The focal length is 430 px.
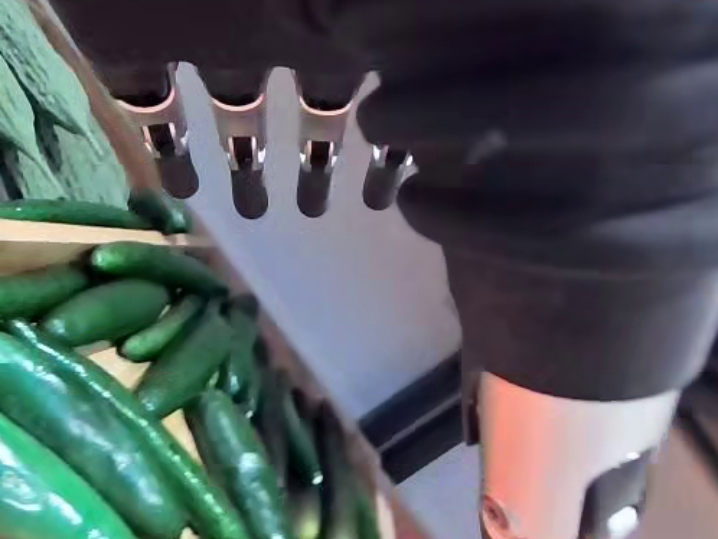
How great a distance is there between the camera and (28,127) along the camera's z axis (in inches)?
10.52

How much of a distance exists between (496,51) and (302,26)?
0.028m

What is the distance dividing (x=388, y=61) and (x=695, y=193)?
4.8cm

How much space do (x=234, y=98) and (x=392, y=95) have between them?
0.270ft

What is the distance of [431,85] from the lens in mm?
62

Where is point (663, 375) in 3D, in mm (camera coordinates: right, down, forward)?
(62, 22, 93)

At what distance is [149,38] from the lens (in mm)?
73

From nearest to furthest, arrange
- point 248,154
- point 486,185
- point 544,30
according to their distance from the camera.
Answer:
point 544,30, point 486,185, point 248,154

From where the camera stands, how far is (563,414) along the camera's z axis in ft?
0.341

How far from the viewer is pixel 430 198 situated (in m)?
0.079

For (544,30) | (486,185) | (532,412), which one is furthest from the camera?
(532,412)

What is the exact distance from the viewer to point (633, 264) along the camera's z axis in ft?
0.236

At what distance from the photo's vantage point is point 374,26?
2.32 inches

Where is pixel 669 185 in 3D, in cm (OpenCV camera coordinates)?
(4.3, -1.2, 6.4)

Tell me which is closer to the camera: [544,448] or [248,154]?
[544,448]

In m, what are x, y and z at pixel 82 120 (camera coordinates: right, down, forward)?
(-0.215, -0.116, 0.330)

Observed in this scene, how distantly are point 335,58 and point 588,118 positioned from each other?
0.132 ft

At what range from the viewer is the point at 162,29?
0.071 m

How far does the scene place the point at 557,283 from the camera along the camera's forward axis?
0.081 metres

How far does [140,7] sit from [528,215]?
0.068 metres

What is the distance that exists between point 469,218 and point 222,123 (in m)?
0.110

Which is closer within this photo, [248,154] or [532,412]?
[532,412]

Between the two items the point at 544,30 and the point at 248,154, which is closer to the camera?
the point at 544,30
